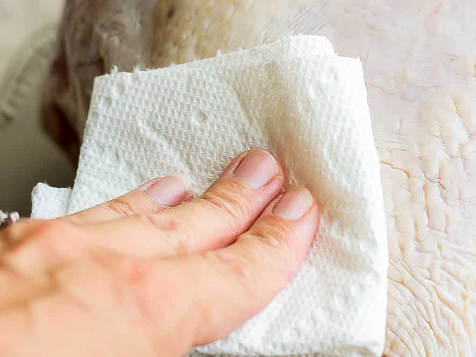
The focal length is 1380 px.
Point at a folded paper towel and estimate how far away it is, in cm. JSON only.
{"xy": [311, 155], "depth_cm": 48.3}
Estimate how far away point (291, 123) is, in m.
0.485
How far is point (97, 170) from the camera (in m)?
0.517
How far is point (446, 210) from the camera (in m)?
0.536
